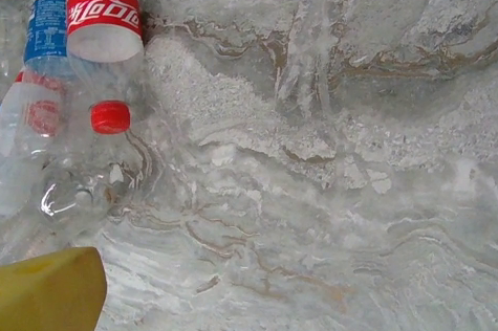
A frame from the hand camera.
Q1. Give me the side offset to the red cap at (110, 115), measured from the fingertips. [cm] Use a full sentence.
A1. Compared with the fingertips, the red cap at (110, 115) sits off to the side by 15.2cm to the left.

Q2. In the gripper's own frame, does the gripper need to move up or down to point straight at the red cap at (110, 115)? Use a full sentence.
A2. In the gripper's frame, pointing straight at the red cap at (110, 115) requires the gripper to move down.

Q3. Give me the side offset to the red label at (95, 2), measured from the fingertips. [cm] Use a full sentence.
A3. Compared with the fingertips, the red label at (95, 2) sits off to the side by 17.4cm to the left.

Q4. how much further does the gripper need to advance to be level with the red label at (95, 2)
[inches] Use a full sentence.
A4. For the fingertips to be even with the red label at (95, 2), the arm must advance 11.2in.

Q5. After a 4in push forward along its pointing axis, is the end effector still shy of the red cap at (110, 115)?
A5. Yes

